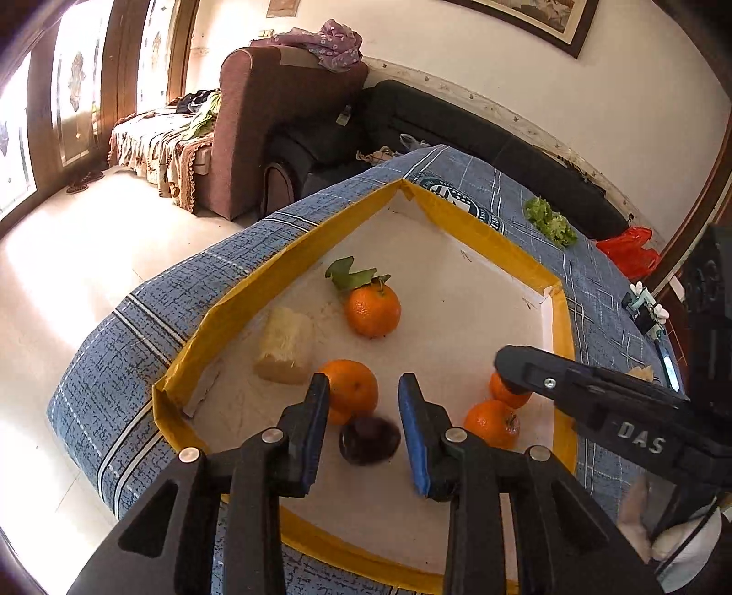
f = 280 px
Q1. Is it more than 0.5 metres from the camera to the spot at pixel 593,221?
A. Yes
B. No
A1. A

